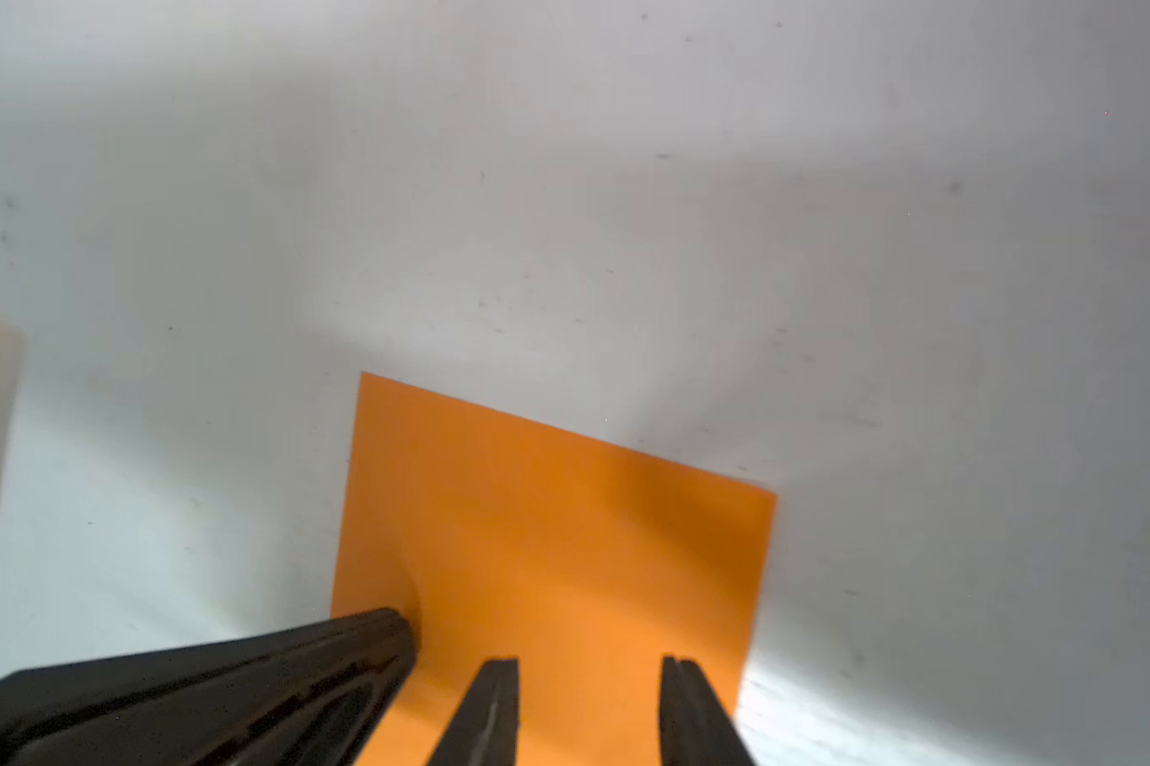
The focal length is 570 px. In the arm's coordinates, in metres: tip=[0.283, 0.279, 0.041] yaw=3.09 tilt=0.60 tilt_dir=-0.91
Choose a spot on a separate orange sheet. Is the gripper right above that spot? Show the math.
Separate orange sheet: pixel (553, 549)
Going straight down, the gripper lands at: (650, 602)
Offset right in the image ≈ -0.024 m
Offset up in the image ≈ 0.008 m
Image right, in the arm's axes = (cos(yaw), sin(yaw)) = (cos(3.09), sin(3.09)) = (-0.999, 0.052)
Image up, in the arm's axes = (-sin(yaw), cos(yaw)) = (-0.052, -0.999)
Move = offset right × image right + offset up × image up = -0.024 × (-0.999, 0.052) + 0.008 × (-0.052, -0.999) = (0.024, -0.009) m
New position = tip + move = (0.283, 0.279) + (0.024, -0.009) = (0.307, 0.270) m
Length of the move = √(0.024² + (-0.009)²) = 0.026 m
Lined up (within 0.02 m)? 0.026 ≥ 0.02, so no
